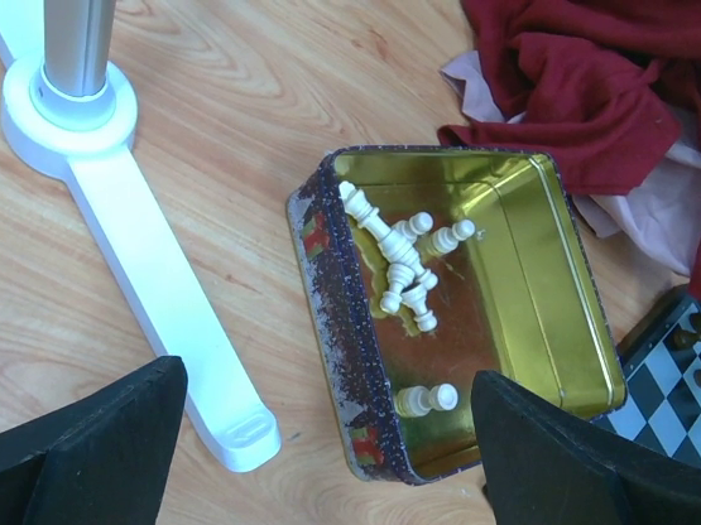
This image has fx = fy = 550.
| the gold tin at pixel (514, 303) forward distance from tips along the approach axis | 16cm |
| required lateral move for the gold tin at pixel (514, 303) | Right |
